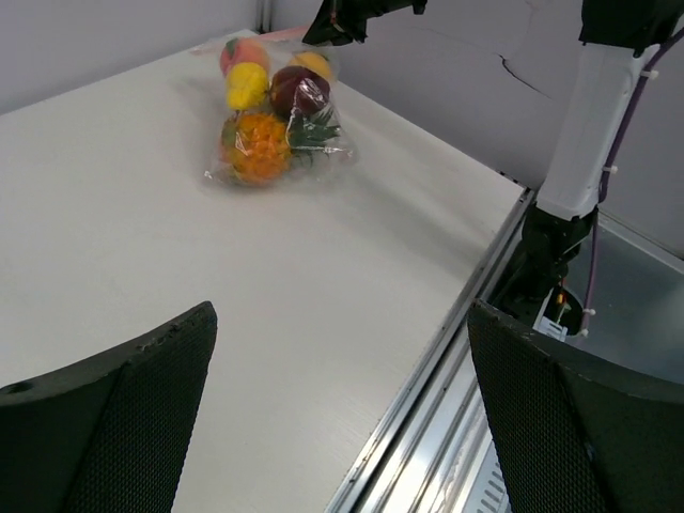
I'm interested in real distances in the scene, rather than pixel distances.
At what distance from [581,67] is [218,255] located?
1.552 feet

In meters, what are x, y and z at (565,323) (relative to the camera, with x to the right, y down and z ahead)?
(0.323, 0.093, 0.608)

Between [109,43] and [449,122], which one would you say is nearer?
[109,43]

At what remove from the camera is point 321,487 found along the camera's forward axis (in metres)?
0.413

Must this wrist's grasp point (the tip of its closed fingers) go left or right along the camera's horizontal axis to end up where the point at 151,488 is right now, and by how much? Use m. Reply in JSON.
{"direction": "left", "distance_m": 0.045}

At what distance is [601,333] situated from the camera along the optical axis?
61.4 centimetres

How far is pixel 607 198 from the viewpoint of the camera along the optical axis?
2.574 feet

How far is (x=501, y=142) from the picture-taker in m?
0.845

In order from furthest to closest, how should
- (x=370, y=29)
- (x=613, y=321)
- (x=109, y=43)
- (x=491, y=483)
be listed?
1. (x=370, y=29)
2. (x=109, y=43)
3. (x=613, y=321)
4. (x=491, y=483)

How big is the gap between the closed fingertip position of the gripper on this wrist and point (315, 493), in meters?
0.336

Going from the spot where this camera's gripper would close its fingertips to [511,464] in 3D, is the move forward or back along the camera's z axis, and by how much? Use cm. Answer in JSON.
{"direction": "back", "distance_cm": 3.8}

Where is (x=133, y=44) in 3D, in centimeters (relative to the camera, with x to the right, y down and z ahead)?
(-38.3, -38.8, 74.5)

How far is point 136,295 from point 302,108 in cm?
34.3

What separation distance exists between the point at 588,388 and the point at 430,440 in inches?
16.93

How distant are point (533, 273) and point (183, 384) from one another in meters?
0.556

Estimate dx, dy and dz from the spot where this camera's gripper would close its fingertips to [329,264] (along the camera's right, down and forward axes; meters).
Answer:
(-0.020, -0.011, 0.434)

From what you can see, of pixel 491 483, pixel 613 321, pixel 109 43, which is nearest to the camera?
pixel 491 483

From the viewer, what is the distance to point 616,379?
0.257 ft

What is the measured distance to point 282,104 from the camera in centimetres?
60.9

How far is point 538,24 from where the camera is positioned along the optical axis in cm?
69.0

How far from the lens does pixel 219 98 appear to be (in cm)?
76.0

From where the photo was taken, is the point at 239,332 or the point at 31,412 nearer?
the point at 31,412

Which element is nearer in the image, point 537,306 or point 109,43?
point 537,306

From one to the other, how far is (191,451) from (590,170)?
0.523m

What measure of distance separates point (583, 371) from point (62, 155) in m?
0.709

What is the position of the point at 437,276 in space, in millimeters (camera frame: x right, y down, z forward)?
(135, 24, 613)

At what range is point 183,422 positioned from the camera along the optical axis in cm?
11.9
